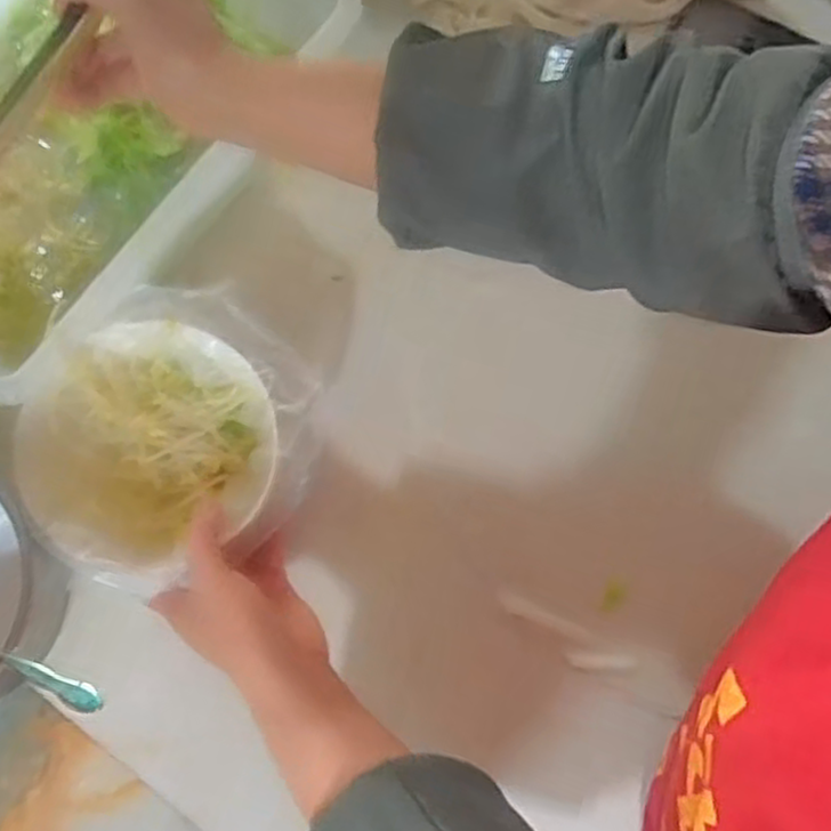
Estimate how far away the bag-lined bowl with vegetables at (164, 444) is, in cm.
50.3
